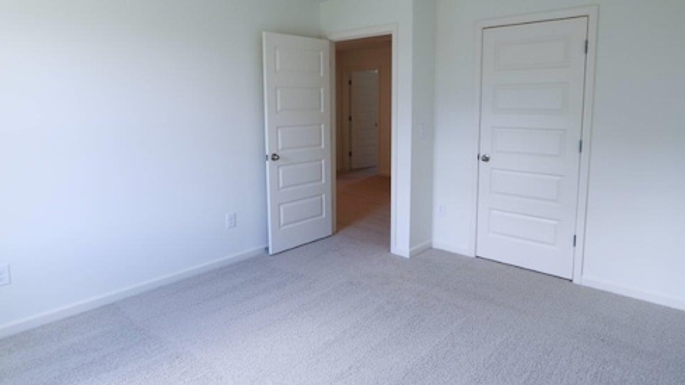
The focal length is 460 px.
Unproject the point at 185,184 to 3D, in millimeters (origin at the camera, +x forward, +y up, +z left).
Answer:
(3594, 69, 1224)

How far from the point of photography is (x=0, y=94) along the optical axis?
8.66 ft

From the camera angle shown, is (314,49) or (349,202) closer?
(314,49)

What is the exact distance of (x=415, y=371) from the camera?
2.41 metres

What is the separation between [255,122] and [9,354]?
2343 mm

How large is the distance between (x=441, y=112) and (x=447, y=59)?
465 millimetres

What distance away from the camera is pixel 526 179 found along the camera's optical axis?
3.72 m

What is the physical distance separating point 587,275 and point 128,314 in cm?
329

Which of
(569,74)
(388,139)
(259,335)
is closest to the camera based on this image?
(259,335)

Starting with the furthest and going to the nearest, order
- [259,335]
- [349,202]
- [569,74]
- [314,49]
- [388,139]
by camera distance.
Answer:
[388,139]
[349,202]
[314,49]
[569,74]
[259,335]

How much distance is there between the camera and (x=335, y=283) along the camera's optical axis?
3562 mm

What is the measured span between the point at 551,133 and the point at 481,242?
3.67ft

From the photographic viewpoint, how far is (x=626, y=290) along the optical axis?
10.9 feet

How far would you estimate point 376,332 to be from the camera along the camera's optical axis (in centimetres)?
282

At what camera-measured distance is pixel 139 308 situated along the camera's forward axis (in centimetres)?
317

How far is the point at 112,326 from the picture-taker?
2.93m

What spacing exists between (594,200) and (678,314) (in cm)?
88

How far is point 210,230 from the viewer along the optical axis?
12.5ft

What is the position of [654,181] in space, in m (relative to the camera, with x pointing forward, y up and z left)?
(3.08, 0.08, -2.09)

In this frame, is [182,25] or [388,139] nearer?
[182,25]

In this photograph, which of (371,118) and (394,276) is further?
(371,118)

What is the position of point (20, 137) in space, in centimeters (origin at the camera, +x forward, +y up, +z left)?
(274, 33, 192)

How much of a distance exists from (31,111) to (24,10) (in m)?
0.59
